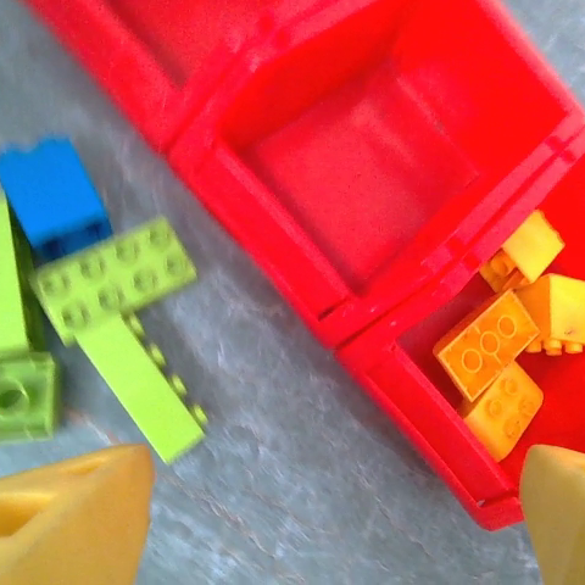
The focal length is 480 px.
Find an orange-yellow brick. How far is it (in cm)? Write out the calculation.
Location: (474, 352)
Edges: (467, 318), (506, 365)
Span in pixels = sqrt((506 - 467)^2 + (365 - 318)^2) = 61 px
Physical span ≈ 3.5 cm
Depth = focal length * physical span / span in pixels = 480 * 3.5 / 61 = 27.5 cm
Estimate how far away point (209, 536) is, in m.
0.220
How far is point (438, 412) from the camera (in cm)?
22.1
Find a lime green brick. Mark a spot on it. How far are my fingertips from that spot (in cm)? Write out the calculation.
Where the fingertips would meet: pixel (339, 467), depth ≈ 9.3 cm
Lime green brick: pixel (139, 267), depth ≈ 21.7 cm
Ahead = object depth - fingertip depth = 21.7 - 9.3 = 12.4 cm
Right of the fingertips ≈ -9.1 cm
Down from the fingertips ≈ -4.5 cm
Distance = sqrt(ahead^2 + right^2 + down^2) = sqrt(12.4^2 + (-9.1)^2 + (-4.5)^2) = 16.0 cm
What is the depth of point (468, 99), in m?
0.286
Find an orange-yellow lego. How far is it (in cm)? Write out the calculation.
Location: (558, 301)
Edges: (553, 274), (557, 354)
Span in pixels = sqrt((557 - 553)^2 + (354 - 274)^2) = 80 px
Physical span ≈ 4.7 cm
Depth = focal length * physical span / span in pixels = 480 * 4.7 / 80 = 28.2 cm
